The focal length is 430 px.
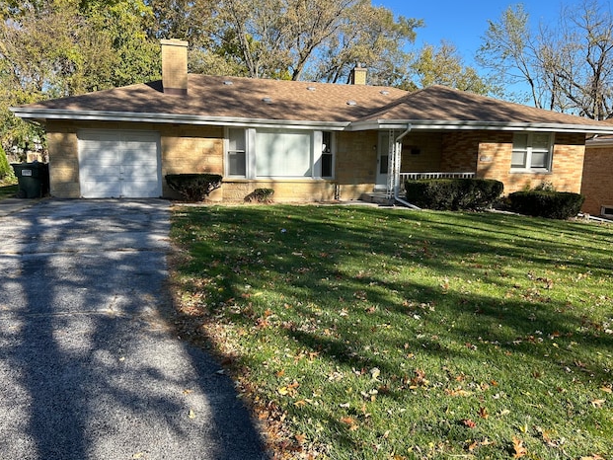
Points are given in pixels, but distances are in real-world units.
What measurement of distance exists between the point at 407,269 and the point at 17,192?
1286cm

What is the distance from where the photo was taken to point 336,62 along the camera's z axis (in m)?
31.4

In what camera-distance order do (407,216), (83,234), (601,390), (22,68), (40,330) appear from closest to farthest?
(601,390), (40,330), (83,234), (407,216), (22,68)

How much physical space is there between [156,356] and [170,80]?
13.4 m

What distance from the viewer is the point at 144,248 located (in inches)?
270

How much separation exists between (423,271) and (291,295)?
6.96 feet

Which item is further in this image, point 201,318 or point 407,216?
point 407,216

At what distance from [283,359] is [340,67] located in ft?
103

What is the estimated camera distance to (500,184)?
518 inches

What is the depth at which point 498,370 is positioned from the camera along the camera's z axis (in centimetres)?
337

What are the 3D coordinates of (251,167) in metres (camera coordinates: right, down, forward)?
(-1.81, -2.05, 14.21)

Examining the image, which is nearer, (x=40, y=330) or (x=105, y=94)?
(x=40, y=330)

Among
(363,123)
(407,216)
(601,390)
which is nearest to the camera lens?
(601,390)

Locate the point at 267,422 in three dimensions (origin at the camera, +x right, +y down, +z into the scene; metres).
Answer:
(-0.25, 1.21, 2.71)

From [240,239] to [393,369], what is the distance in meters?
4.73

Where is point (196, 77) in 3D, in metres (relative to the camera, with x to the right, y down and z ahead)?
(-4.33, -6.03, 17.13)

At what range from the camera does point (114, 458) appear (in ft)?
7.72

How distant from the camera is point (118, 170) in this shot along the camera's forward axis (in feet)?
44.1

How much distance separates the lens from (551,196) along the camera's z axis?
41.2 feet

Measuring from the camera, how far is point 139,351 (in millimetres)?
3580

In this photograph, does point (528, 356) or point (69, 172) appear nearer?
point (528, 356)

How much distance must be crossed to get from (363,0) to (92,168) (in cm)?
2301

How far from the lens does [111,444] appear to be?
246 cm
